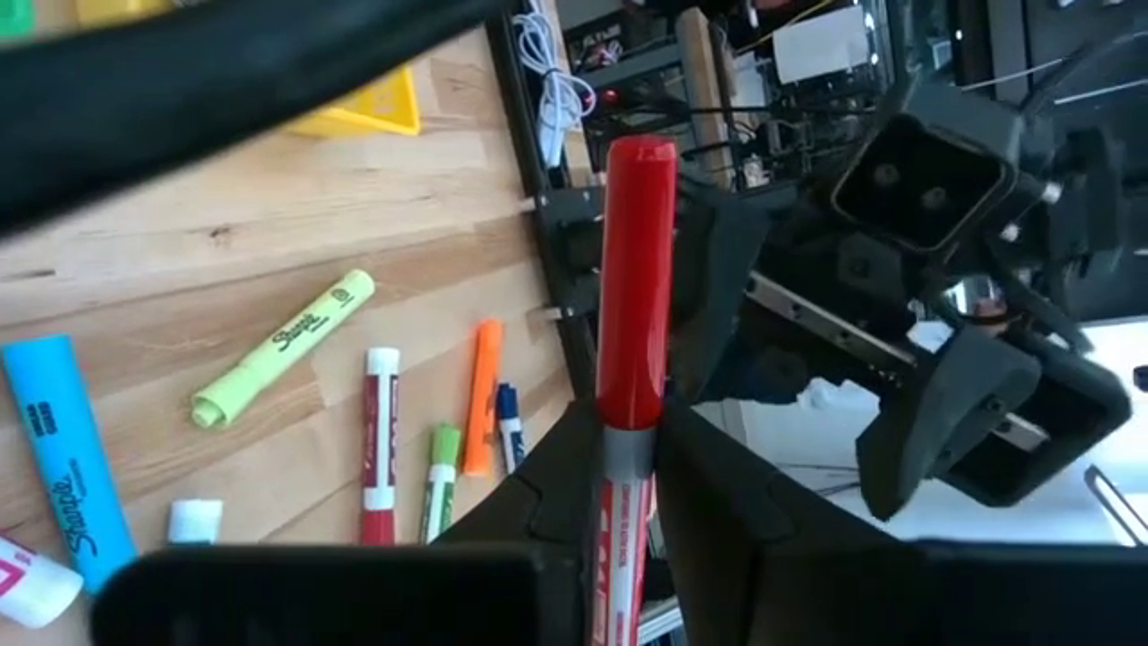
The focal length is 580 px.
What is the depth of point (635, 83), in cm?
199.9
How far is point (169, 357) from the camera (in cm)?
25.0
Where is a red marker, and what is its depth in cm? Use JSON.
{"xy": [643, 155], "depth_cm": 8.5}
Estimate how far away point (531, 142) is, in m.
0.556
